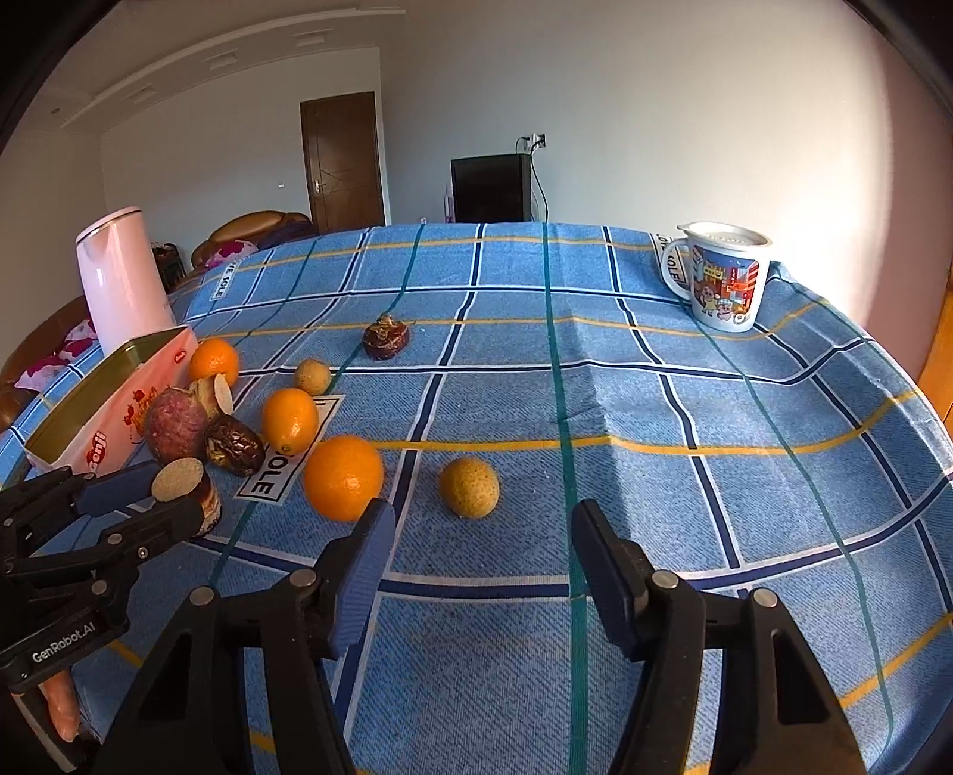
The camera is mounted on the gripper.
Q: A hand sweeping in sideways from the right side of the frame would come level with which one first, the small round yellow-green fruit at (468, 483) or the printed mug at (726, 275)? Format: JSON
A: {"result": "the printed mug"}
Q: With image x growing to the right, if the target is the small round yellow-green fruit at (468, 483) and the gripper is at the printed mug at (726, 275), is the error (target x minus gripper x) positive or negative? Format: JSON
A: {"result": "negative"}
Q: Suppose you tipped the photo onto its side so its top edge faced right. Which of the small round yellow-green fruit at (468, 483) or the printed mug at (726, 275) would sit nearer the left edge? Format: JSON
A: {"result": "the small round yellow-green fruit"}
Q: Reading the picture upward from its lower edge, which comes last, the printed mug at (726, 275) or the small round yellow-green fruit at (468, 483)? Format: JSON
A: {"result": "the printed mug"}
